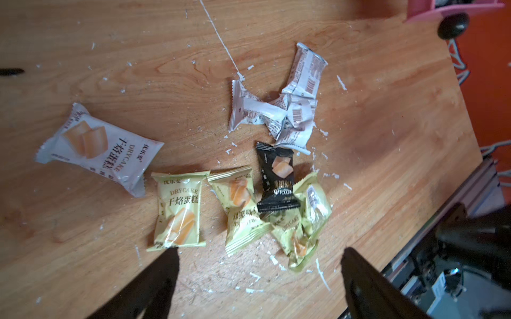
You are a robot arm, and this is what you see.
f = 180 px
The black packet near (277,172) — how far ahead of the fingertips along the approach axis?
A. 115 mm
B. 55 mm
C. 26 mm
A
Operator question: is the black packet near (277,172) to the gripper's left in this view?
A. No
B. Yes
A
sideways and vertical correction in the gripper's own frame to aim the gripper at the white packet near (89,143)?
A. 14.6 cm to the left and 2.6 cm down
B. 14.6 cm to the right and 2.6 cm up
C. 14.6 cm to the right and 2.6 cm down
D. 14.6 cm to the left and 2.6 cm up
D
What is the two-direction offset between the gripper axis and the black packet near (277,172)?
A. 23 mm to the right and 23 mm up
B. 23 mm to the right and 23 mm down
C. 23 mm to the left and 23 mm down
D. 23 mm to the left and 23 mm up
B
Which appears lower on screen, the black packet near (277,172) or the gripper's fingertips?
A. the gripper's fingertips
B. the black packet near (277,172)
A
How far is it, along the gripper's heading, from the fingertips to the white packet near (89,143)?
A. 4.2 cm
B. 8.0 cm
B
